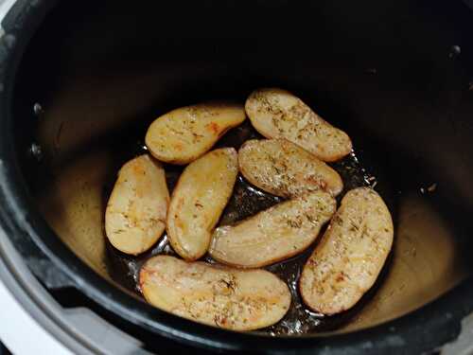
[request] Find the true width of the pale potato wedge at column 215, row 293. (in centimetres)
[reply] The pale potato wedge at column 215, row 293: about 3.5 centimetres.
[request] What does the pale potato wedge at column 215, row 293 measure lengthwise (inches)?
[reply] Best guess, 3.6 inches.
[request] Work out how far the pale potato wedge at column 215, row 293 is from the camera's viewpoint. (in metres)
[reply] Estimated at 0.522 metres.
